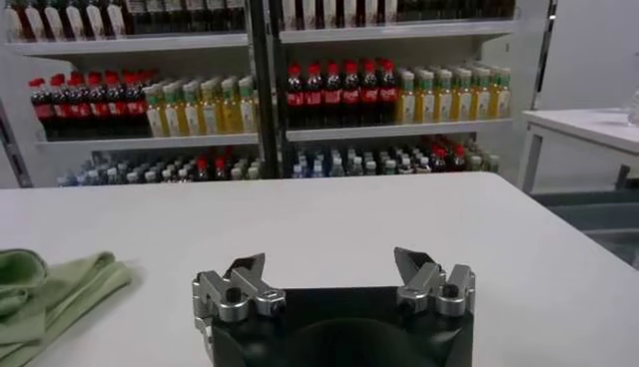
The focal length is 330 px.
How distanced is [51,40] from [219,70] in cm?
60.5

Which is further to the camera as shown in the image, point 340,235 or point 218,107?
point 218,107

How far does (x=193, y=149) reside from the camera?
152.7cm

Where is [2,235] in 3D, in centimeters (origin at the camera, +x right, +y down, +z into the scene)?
(-43.2, 6.9, 43.9)

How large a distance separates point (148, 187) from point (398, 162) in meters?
1.033

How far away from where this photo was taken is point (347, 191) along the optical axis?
53.3cm

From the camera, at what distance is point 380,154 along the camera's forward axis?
1.454 m

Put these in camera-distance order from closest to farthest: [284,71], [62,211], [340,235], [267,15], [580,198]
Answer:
[340,235] → [62,211] → [267,15] → [284,71] → [580,198]

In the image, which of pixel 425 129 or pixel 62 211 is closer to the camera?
pixel 62 211

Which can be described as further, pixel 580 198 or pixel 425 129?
pixel 580 198

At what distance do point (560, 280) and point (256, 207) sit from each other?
37.8 centimetres

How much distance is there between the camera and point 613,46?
68.56 inches

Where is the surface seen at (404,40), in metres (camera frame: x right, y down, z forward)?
(0.372, -0.657, 1.478)

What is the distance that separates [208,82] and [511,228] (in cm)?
119.2

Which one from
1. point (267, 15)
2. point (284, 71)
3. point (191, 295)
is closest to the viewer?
point (191, 295)

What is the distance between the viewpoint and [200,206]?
0.503 m

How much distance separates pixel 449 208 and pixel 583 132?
667mm

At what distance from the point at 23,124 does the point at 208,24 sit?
32.33 inches

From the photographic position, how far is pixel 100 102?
1246 mm

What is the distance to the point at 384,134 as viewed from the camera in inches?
50.44

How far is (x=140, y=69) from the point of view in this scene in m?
1.476

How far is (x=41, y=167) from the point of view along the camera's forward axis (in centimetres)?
132.7

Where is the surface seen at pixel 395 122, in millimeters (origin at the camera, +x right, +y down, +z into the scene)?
(292, -252, 1311)
